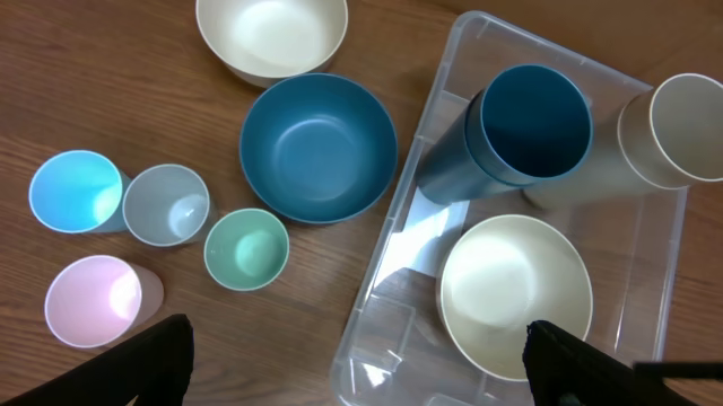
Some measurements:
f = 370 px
### If the image were rotated 180 degrees, which side would the dark blue cup at (521, 129) be on, right or left?
left

### To push the pale blue cup at (79, 184) out of the shot without it ever being centred, should the camera turn left or right?
right

### After rotating the image a quarter turn to the right, would the dark blue cup at (521, 129) sit above or below the pale blue cup at (79, 184)?
below

